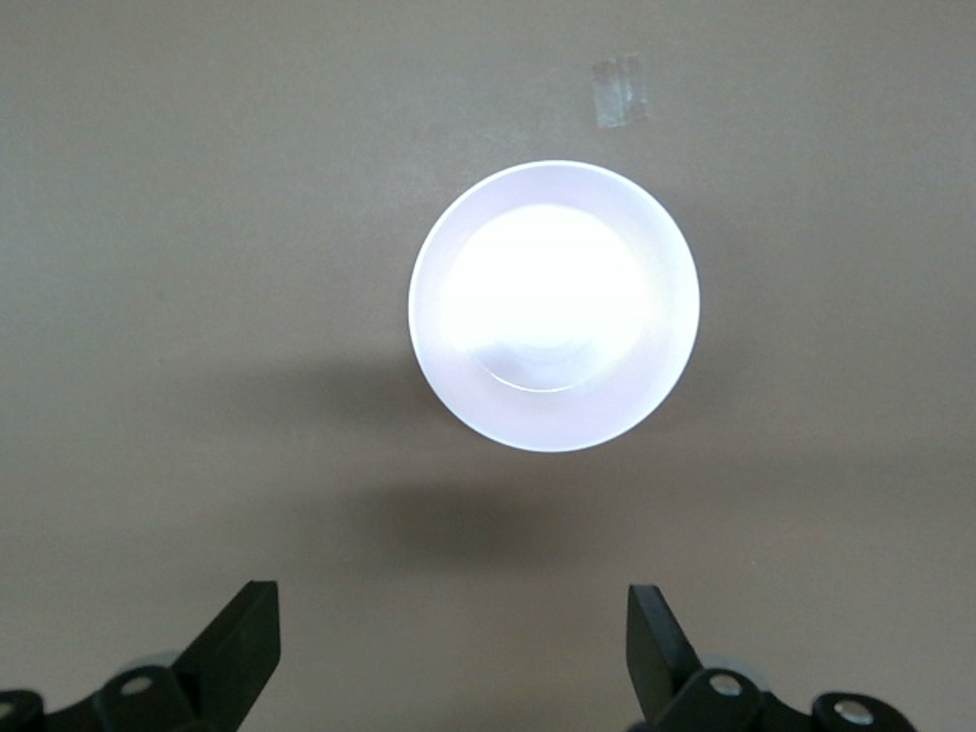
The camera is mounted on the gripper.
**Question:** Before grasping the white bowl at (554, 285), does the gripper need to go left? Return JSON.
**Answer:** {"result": false}

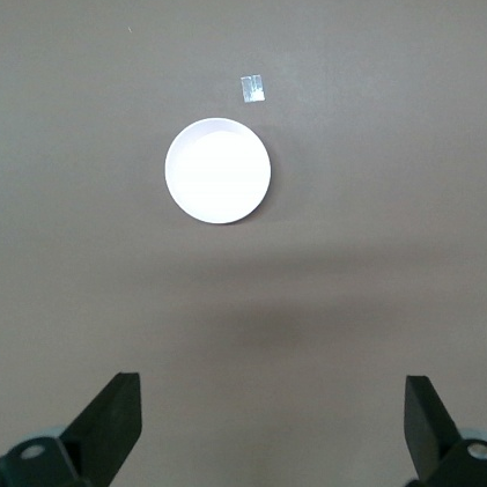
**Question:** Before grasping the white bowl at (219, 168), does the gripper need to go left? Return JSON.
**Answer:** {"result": true}

